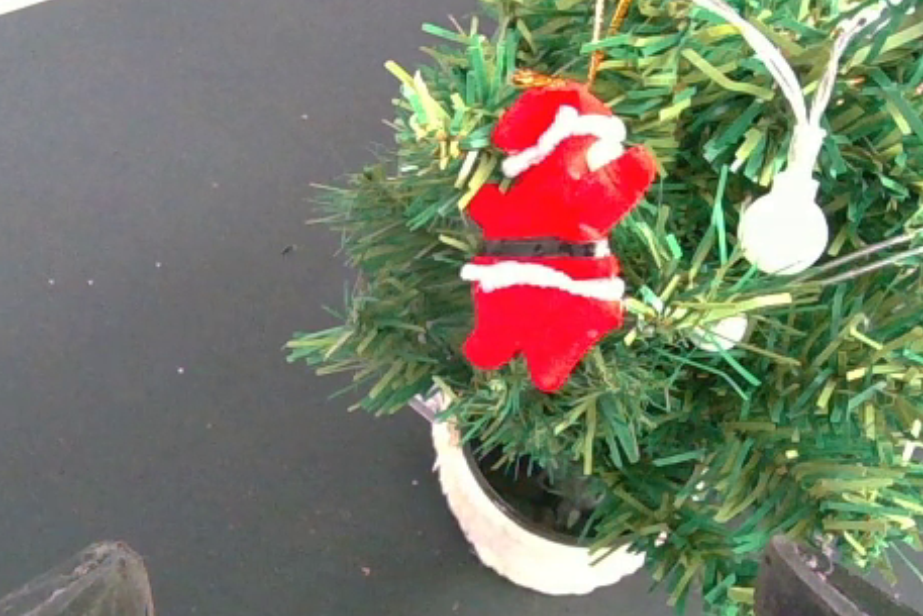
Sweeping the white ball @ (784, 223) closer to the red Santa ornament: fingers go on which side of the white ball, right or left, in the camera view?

right

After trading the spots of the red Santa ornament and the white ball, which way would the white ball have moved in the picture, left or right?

left

